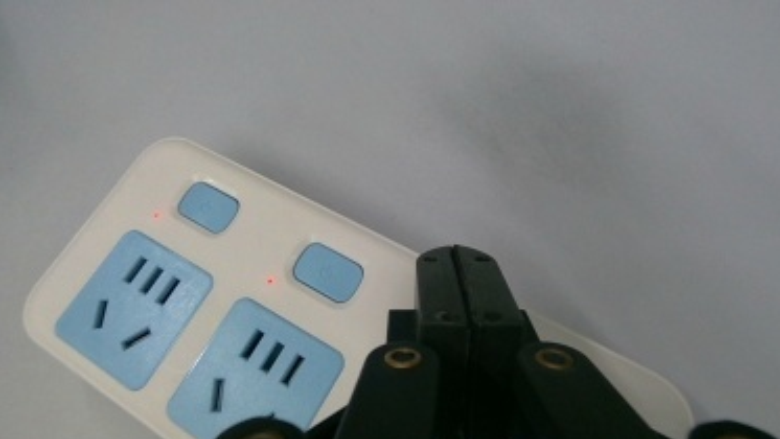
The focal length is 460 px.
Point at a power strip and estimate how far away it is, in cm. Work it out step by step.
Pixel: (212, 297)
Opposite edges: (136, 417), (302, 197)
Apparent size = √((302 - 136)² + (417 - 197)²) = 276 px
Real size ≈ 6.8 cm
Depth = focal length × real size / apparent size = 460 × 6.8 / 276 = 11.3 cm
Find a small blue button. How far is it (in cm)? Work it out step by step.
Pixel: (327, 270)
Opposite edges: (318, 292), (339, 253)
Apparent size = √((339 - 318)² + (292 - 253)²) = 44 px
Real size ≈ 1.1 cm
Depth = focal length × real size / apparent size = 460 × 1.1 / 44 = 11.5 cm
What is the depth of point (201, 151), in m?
0.135
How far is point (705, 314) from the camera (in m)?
0.124
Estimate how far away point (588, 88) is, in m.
0.153
